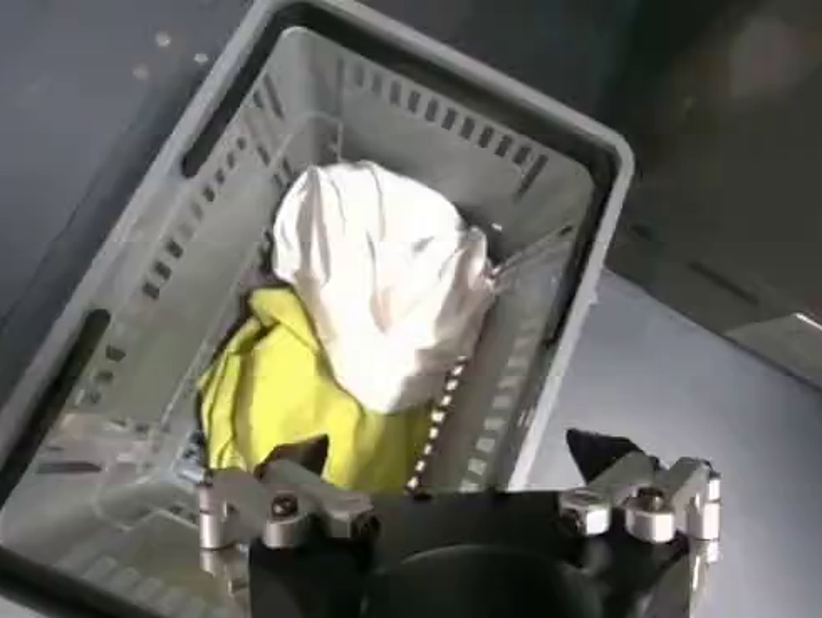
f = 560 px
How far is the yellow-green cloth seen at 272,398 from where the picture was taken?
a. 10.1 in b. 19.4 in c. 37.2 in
b.

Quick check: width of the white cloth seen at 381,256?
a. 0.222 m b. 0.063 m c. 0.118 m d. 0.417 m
a.

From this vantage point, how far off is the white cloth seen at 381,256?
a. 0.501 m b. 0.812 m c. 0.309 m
a.

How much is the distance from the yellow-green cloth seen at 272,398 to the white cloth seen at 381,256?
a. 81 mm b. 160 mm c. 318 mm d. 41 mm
b.

